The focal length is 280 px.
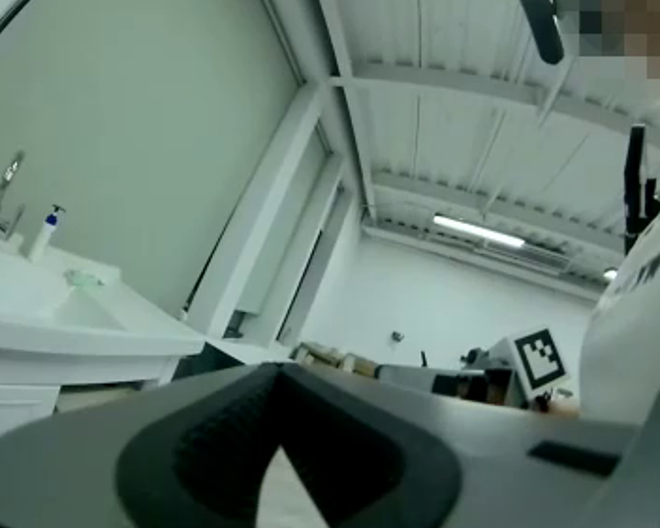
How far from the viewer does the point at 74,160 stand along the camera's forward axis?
733mm

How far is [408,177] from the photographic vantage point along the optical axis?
3400 mm

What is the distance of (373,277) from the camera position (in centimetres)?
455.6

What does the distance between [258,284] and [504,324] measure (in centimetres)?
380.1

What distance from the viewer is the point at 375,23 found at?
5.159 feet

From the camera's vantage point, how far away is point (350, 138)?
274.5 cm

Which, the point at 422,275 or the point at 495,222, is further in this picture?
the point at 422,275

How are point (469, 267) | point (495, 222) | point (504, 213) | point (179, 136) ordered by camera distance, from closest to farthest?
1. point (179, 136)
2. point (504, 213)
3. point (495, 222)
4. point (469, 267)

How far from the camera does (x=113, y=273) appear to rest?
2.819 feet

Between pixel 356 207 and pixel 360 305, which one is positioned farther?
pixel 360 305

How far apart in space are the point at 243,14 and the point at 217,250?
4.725 ft

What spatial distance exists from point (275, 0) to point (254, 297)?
221.6 centimetres

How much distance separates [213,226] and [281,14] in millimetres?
1439

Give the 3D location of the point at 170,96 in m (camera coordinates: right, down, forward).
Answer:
(-0.700, -0.746, 1.006)

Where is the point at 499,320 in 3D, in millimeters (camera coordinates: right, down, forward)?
(2583, 892, 4174)

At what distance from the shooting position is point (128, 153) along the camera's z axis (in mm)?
936

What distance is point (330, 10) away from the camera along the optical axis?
4.494 feet

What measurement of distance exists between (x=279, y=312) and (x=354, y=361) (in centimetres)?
100.3

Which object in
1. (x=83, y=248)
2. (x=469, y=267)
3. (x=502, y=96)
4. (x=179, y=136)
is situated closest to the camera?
(x=83, y=248)

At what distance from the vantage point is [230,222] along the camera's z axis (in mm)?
1742

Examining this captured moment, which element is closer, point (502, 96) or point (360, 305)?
point (502, 96)

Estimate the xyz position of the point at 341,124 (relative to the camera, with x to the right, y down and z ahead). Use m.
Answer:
(0.133, -1.271, 2.438)

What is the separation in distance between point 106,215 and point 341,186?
9.784 feet
